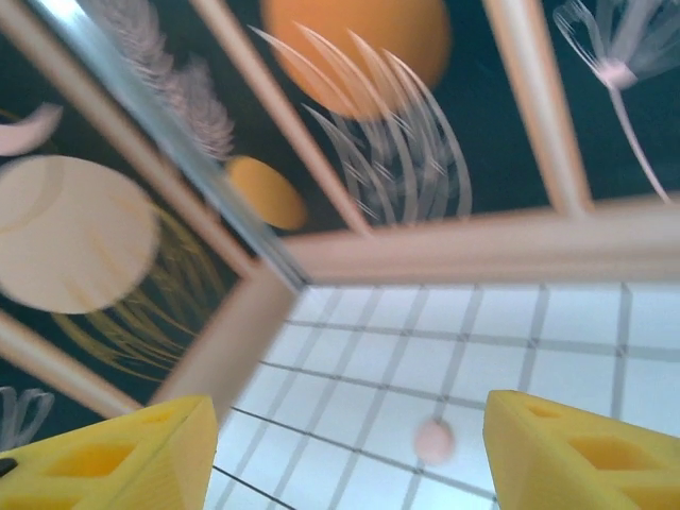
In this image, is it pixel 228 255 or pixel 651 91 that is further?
pixel 228 255

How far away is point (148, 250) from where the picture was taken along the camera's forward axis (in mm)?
756

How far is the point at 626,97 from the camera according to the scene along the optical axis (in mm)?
412

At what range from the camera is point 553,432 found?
69 mm

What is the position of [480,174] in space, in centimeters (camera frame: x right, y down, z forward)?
(18.9, -11.3, 56.0)

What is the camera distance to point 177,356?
788mm

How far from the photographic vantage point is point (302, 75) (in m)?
0.569

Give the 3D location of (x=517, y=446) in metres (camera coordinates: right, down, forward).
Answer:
(0.032, 0.034, 0.076)

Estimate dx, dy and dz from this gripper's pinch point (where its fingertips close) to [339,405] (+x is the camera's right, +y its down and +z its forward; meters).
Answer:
(-0.002, 0.195, 0.565)

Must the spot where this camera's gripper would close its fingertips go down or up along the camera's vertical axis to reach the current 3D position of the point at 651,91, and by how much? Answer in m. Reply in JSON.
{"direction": "up", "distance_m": 0.195}

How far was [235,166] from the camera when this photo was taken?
0.797 metres

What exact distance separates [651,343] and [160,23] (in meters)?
0.777

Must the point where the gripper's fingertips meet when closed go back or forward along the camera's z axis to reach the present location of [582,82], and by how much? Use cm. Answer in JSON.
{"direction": "forward", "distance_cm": 32.7}

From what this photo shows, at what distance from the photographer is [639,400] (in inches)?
17.55

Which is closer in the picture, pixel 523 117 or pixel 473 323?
pixel 523 117

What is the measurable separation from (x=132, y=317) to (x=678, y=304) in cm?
80.1

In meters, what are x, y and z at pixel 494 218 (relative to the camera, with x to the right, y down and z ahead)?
(0.224, -0.059, 0.606)

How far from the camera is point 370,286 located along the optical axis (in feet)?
2.716

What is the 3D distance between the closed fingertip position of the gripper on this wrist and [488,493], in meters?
0.459

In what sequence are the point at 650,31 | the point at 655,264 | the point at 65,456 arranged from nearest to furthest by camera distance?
the point at 65,456, the point at 650,31, the point at 655,264

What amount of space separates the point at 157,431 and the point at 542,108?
0.502m

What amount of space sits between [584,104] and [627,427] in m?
0.461

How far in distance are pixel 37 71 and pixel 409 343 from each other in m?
0.715

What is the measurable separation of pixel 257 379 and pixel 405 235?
0.394 meters

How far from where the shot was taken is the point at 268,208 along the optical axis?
85.7cm

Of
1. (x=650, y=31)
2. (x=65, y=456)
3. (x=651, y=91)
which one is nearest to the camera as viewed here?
(x=65, y=456)

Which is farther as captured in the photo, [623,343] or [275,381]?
[275,381]
